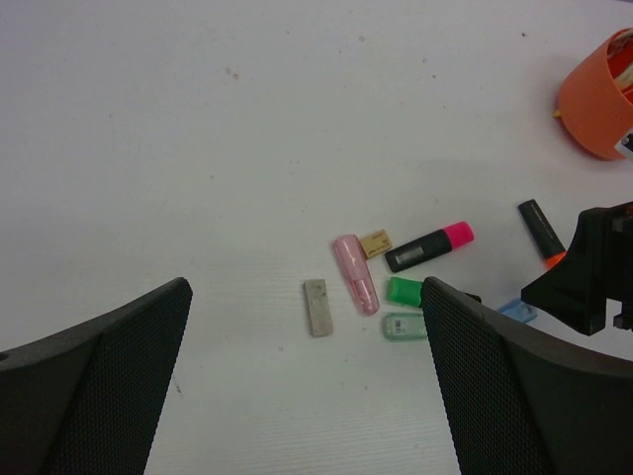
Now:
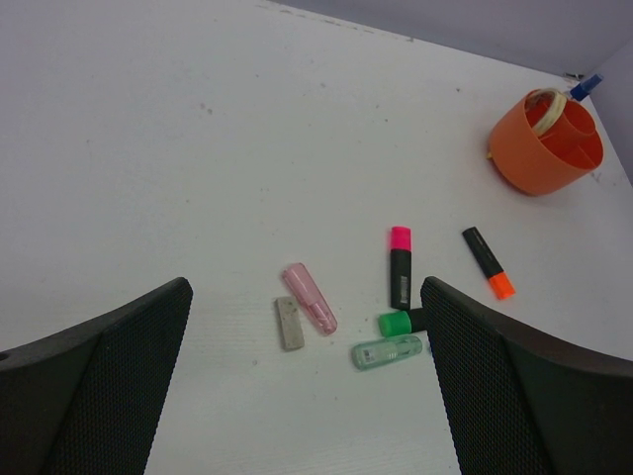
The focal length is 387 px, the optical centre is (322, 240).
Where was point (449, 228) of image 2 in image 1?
[503, 200]
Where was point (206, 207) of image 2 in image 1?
[231, 182]
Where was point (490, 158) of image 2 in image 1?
[557, 117]
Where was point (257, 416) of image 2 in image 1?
[282, 403]
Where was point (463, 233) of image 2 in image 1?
[519, 206]
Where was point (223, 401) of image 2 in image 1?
[246, 386]
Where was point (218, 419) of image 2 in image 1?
[241, 404]
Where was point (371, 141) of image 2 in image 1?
[415, 101]
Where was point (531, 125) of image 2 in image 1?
[614, 75]
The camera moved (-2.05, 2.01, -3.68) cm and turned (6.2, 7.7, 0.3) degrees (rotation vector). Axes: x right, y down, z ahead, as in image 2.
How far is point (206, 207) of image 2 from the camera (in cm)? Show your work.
Match in image 1: (231, 182)
Lens distortion: small
With the camera's turn undone = (231, 182) rotated by (-6.2, -7.7, -0.3) degrees = (175, 223)
Disparity in x = 175 − 206 = -31 px
Pixels from centre = 175 − 322 = -147 px
Depth = (focal length × move right − pixels from centre × move ahead) ÷ disparity = (387 × (-2.05) − (-147) × (-3.68)) ÷ (-31) = (-793.35 − 540.96) ÷ (-31) = -1334.31 ÷ (-31) = 43.0 cm
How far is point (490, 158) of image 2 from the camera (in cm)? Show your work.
Match in image 1: (557, 117)
Lens distortion: small
With the camera's turn undone = (557, 117) rotated by (-6.2, -7.7, -0.3) degrees = (485, 167)
Disparity in y = 167 − 158 = 9 px, too small to triangulate
Depth by eye ≈ 62.9 cm
